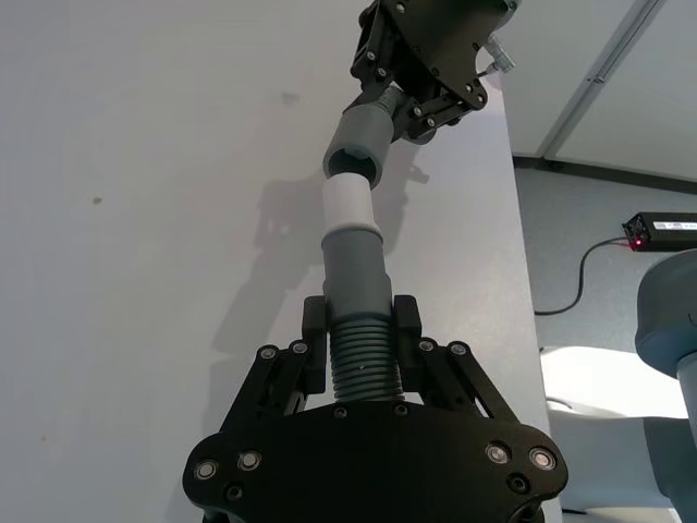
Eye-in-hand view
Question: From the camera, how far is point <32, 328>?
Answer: That's 23.8 centimeters.

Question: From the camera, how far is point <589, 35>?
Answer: That's 110.7 centimeters.

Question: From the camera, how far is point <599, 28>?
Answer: That's 109.1 centimeters.

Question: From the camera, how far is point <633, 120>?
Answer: That's 132.0 centimeters.

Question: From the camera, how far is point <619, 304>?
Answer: That's 128.0 centimeters.

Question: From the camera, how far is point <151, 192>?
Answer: That's 31.3 centimeters.

